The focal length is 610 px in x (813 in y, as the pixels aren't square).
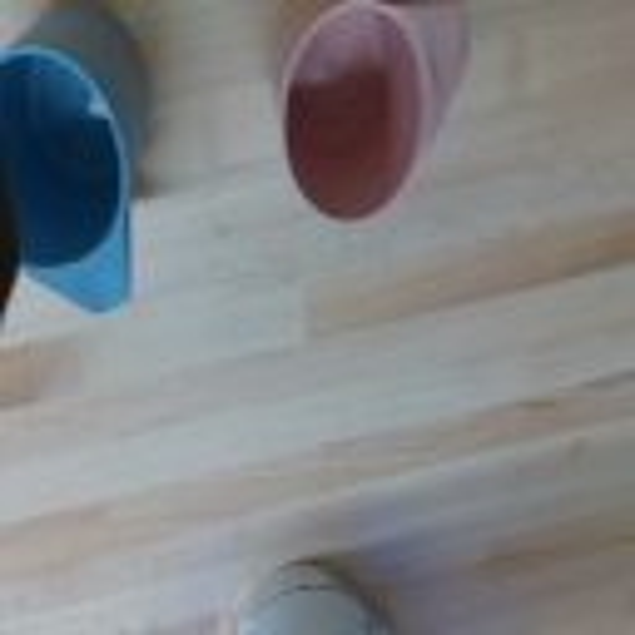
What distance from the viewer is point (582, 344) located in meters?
0.490

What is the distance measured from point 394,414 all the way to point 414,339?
0.051 m

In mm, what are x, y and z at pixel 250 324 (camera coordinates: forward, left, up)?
(446, 50, -5)

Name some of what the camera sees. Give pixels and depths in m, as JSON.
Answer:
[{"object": "blue cup", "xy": [62, 176], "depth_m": 0.388}]

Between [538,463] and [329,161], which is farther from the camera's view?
[538,463]

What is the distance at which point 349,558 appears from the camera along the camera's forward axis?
528 mm

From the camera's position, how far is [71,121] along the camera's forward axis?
1.257ft

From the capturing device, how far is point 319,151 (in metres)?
0.395

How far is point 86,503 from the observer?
0.474 meters

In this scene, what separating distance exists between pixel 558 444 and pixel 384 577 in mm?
172

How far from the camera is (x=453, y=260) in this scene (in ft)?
1.480

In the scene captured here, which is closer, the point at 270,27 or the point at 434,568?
the point at 270,27

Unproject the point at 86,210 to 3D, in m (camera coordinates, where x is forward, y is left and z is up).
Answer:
(0.364, 0.137, 0.046)

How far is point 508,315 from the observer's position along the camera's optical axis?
47.2 cm

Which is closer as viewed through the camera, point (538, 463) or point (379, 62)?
point (379, 62)

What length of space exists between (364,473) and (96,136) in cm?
27.8

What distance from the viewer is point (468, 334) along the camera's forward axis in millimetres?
473

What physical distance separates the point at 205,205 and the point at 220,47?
0.078m
